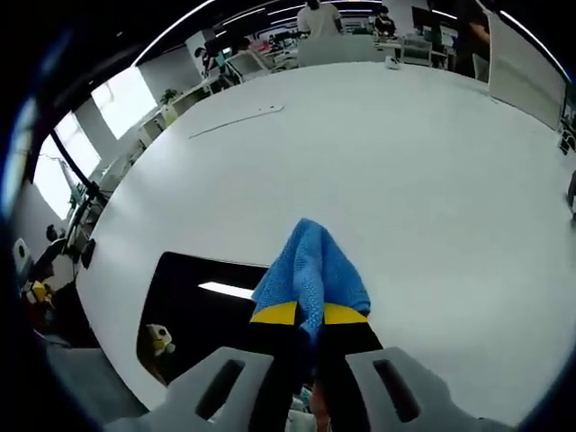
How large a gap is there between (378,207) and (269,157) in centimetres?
16.6

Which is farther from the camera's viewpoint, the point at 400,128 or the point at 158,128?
the point at 158,128

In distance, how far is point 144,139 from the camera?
3.036m

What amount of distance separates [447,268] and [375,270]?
66mm

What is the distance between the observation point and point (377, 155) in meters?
0.210

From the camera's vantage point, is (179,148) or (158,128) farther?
(158,128)

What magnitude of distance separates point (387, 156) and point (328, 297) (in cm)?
18.5

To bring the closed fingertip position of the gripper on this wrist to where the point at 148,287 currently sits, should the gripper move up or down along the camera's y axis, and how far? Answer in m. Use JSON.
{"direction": "down", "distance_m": 0.035}

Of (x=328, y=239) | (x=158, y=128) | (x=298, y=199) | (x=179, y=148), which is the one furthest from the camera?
(x=158, y=128)

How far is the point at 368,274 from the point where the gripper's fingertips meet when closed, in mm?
45

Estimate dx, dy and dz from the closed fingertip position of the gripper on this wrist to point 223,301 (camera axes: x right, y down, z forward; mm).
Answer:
(-78, 17, 20)

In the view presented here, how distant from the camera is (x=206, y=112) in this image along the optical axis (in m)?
0.583

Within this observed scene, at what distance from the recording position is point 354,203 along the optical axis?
0.177 metres

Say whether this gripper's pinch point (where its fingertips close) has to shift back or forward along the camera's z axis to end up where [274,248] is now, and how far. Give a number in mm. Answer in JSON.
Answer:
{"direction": "forward", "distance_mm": 43}

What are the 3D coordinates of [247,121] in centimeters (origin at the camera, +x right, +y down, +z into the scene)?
(-11.3, -21.7, 37.3)

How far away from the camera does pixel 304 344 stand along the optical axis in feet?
0.242

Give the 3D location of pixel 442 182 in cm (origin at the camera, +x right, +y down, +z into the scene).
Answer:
(16.1, -4.2, 16.5)

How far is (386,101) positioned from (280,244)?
1.158 ft

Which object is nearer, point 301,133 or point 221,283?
point 221,283

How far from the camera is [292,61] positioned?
1645 mm

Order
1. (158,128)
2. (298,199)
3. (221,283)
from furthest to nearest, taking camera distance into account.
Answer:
(158,128), (298,199), (221,283)

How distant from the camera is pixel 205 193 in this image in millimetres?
250

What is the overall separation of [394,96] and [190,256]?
1.549 feet

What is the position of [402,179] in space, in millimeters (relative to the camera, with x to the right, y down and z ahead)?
(113, -43, 180)

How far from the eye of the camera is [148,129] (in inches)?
117.75

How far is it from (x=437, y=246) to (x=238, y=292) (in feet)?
0.582

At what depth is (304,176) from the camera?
216 mm
